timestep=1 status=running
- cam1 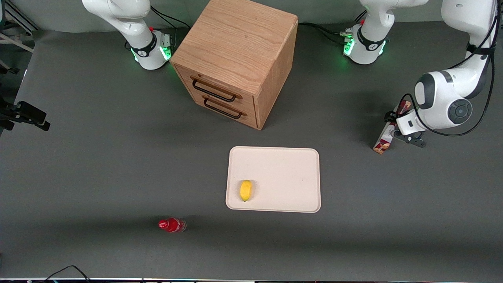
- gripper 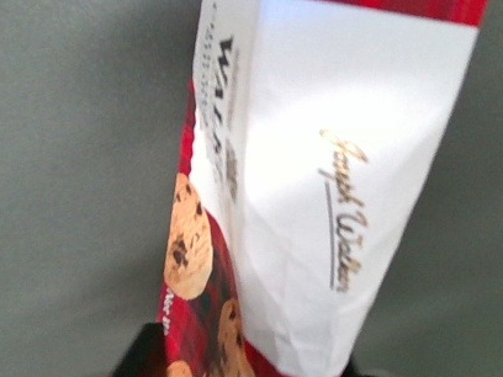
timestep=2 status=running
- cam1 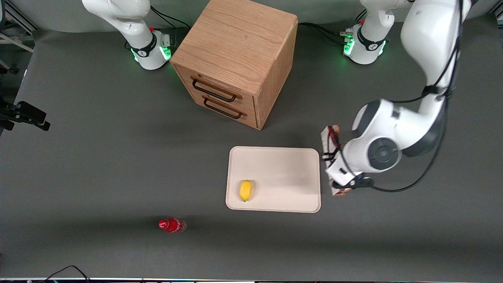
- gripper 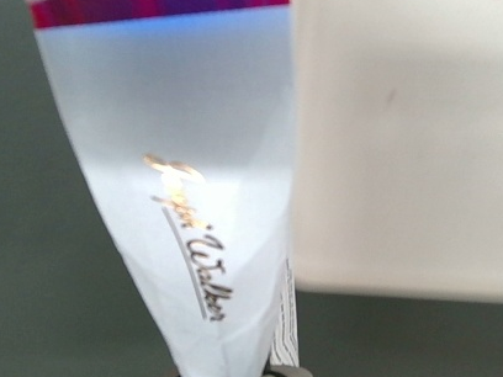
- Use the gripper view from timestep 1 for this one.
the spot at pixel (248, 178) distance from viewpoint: 8.9 cm
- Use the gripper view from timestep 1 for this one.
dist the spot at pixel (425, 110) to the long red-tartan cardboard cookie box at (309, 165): 2.3 cm
